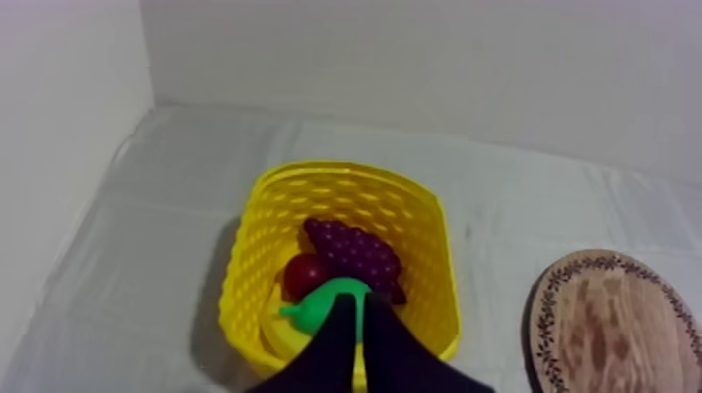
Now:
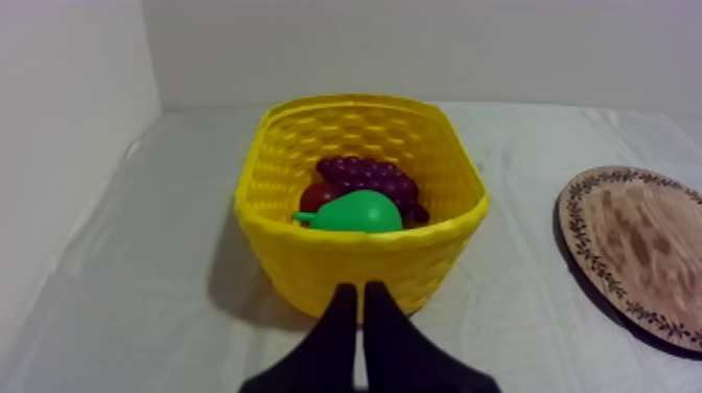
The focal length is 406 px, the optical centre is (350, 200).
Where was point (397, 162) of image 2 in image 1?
[385, 231]
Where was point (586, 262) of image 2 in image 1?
[543, 366]
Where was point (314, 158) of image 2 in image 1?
[303, 216]
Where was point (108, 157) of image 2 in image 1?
[93, 166]
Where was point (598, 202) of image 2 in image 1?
[573, 293]
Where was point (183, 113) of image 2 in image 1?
[175, 107]
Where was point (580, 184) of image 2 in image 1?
[561, 270]
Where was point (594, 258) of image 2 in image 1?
[552, 361]
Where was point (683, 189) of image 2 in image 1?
[661, 285]
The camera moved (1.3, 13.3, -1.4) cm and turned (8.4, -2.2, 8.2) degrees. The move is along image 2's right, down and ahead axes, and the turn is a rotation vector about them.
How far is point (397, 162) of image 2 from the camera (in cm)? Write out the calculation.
Match in image 1: (385, 231)
Lens distortion: small
With the camera's turn undone = (385, 231) rotated by (-8.4, 2.2, -8.2) degrees = (410, 285)
Disparity in y = 285 - 162 = 123 px
Pixels from centre = 285 - 200 = 85 px
Depth = (focal length × move down - pixels from centre × move ahead) / disparity = (406 × 13.3 - 85 × (-1.4)) / 123 = (5399.8 - (-119)) / 123 = 5518.8 / 123 = 44.9 cm
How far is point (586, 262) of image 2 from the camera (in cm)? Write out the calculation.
Match in image 1: (543, 366)
Lens distortion: too large to triangulate
Depth by eye ≈ 34.6 cm
